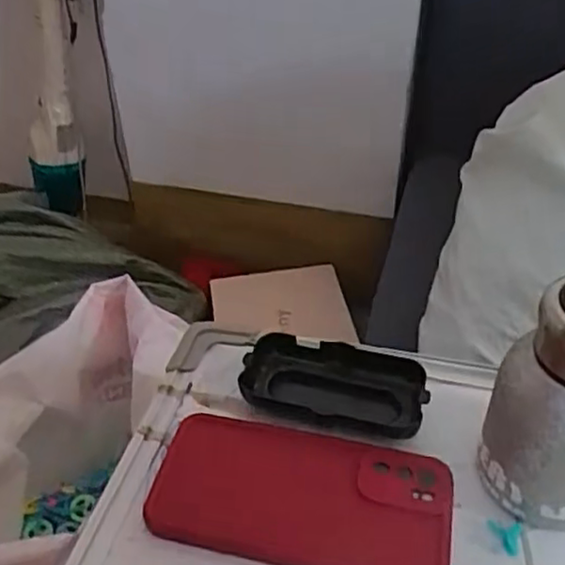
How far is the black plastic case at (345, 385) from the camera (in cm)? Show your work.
Endpoints: (242, 360), (428, 402)
Actual size ≈ 11.8 cm
Apparent size = sqrt((428 - 242)^2 + (402 - 360)^2) = 191 px
Focal length ≈ 650 px
Distance = focal length * actual size / apparent size = 650 * 11.8 / 191 = 40.2 cm
